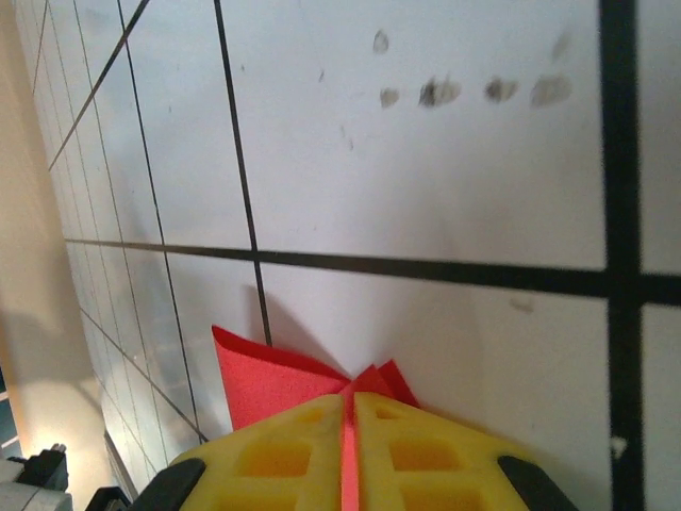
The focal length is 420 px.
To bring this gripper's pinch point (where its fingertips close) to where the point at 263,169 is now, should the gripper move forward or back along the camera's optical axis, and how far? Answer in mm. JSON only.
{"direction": "forward", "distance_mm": 24}

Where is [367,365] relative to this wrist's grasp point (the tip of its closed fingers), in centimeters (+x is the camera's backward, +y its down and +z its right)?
(-0.3, -1.0, 0.4)

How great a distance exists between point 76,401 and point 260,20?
2.490 ft

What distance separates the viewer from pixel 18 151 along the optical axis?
2.028ft

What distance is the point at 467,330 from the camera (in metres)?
0.073

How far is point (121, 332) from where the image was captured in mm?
360

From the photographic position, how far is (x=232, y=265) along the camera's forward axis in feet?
0.479

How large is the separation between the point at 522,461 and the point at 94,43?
29.5 cm

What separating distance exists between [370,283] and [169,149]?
0.412 ft

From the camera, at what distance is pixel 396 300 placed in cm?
8.5

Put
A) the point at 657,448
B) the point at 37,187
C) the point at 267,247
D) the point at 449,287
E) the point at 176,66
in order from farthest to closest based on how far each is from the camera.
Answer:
the point at 37,187, the point at 176,66, the point at 267,247, the point at 449,287, the point at 657,448

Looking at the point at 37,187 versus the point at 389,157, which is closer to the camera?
the point at 389,157

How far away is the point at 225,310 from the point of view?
0.523 feet

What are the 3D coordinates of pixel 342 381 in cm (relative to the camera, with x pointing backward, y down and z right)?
(-10.3, 3.0, 0.0)

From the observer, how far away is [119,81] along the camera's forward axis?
0.711ft

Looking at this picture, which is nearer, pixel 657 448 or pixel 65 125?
pixel 657 448

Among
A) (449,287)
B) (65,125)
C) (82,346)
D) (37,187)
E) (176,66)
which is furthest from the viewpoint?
(82,346)

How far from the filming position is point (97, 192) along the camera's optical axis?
1.077 ft

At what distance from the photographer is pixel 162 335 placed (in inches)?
9.73

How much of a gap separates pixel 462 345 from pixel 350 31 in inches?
2.46

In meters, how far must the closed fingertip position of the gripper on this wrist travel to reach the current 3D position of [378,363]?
0.013

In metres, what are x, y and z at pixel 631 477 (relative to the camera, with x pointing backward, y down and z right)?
(-0.056, 0.029, 0.039)

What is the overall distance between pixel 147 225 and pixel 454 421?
19.9cm

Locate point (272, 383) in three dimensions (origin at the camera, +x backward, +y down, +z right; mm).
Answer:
(-116, 34, -19)

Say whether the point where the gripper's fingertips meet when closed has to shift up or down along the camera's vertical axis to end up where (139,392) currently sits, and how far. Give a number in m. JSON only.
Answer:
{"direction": "down", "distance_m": 0.076}

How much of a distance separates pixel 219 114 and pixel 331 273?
6.8cm

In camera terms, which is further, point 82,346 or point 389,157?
point 82,346
